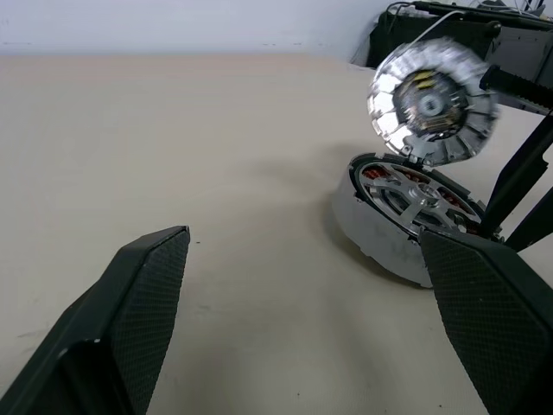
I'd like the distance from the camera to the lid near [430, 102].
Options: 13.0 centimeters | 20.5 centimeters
20.5 centimeters

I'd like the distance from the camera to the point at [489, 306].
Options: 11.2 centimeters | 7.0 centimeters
7.0 centimeters

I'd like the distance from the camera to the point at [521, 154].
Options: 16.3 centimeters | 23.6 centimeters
16.3 centimeters

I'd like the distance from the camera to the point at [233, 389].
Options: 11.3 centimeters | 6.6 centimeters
11.3 centimeters

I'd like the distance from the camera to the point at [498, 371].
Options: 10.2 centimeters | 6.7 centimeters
6.7 centimeters

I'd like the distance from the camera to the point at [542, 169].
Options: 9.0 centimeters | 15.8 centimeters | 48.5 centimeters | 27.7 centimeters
15.8 centimeters

